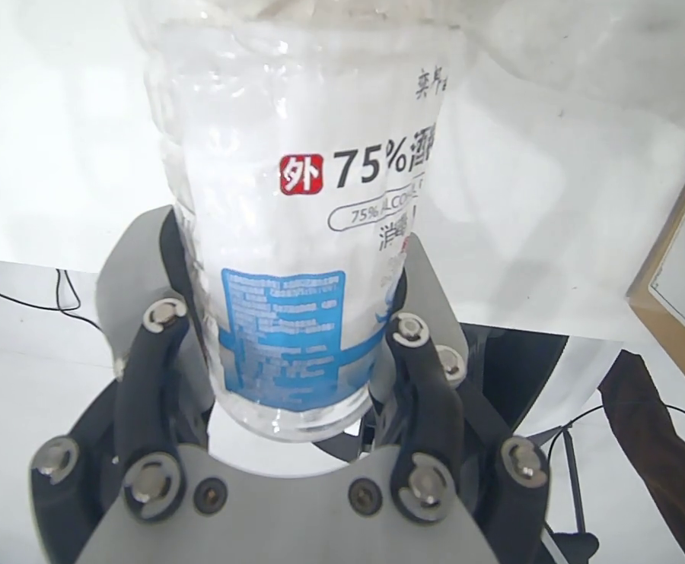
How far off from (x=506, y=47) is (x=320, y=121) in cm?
10.7

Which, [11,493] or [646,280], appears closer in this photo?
[646,280]

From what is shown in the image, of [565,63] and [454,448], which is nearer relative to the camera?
[454,448]

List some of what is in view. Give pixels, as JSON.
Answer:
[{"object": "clear plastic bottle", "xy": [290, 63]}]

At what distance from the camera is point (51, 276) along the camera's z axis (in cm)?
97.0

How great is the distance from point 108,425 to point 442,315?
8.3 centimetres

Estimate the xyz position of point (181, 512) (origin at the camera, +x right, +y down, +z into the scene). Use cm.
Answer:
(-2.6, 3.7, 5.8)

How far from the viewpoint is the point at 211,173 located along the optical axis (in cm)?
6.8

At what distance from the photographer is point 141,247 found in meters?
0.100

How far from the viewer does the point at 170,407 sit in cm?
7.3

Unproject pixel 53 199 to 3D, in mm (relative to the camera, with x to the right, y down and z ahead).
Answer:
(-139, -39, 153)

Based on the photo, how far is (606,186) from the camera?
6.37 inches

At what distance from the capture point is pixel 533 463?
79 mm

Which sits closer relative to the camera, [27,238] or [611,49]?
[611,49]

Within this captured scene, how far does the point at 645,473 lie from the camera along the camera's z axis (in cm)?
84.1

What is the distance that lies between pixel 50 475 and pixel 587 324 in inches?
9.36

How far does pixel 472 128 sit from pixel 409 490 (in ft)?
0.425

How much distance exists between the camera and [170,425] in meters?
0.070
